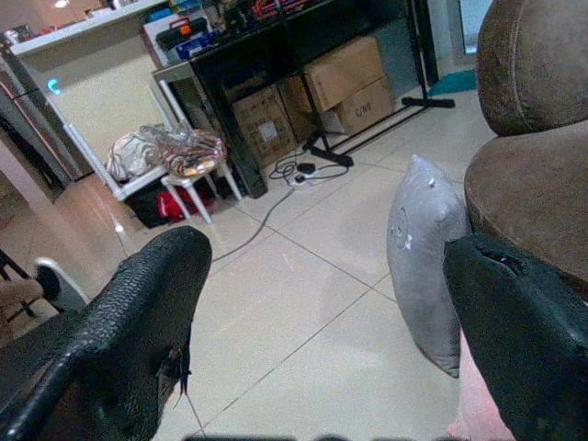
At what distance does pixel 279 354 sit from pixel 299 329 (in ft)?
0.288

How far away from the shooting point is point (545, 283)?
6.8 cm

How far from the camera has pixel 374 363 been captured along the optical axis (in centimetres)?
88.1

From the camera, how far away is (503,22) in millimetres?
677

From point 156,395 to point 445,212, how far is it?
61.1 centimetres

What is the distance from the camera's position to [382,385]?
0.828m

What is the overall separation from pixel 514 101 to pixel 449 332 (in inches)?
17.99

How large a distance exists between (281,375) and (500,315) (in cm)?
95.1

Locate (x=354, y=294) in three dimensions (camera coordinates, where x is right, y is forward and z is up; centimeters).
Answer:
(15.9, 108.7, -21.5)

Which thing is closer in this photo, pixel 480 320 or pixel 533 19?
pixel 480 320

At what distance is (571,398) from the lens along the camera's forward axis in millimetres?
63

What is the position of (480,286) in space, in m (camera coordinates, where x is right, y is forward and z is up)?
(0.039, 0.081, -0.014)

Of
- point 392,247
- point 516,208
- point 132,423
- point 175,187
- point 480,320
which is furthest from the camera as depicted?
point 175,187

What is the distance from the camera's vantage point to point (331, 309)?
42.20 inches

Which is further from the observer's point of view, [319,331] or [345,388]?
[319,331]

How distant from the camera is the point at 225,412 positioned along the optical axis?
914 mm

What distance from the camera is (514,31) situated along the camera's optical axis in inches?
26.17

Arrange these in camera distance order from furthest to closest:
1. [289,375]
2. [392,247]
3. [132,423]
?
[289,375] → [392,247] → [132,423]

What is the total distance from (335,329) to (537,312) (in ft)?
3.215

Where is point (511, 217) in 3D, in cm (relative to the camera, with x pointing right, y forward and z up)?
(31.9, 56.3, 0.4)

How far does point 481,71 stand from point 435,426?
2.264 feet

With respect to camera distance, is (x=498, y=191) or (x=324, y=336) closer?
(x=498, y=191)

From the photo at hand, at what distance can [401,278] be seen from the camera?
740 mm
